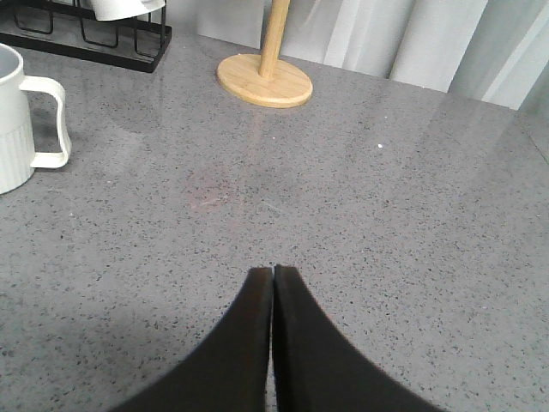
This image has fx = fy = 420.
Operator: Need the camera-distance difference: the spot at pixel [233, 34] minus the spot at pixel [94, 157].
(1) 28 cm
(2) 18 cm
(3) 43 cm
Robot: (1)
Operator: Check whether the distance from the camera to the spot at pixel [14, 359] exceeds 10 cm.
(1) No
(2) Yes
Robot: (2)
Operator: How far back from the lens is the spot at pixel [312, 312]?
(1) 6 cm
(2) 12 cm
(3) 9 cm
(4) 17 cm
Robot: (3)
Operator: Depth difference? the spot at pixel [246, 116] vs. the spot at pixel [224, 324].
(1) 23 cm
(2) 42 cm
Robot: (2)
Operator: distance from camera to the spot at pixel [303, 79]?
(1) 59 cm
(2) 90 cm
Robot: (1)
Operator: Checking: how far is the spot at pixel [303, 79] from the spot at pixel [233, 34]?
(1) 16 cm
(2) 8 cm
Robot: (1)
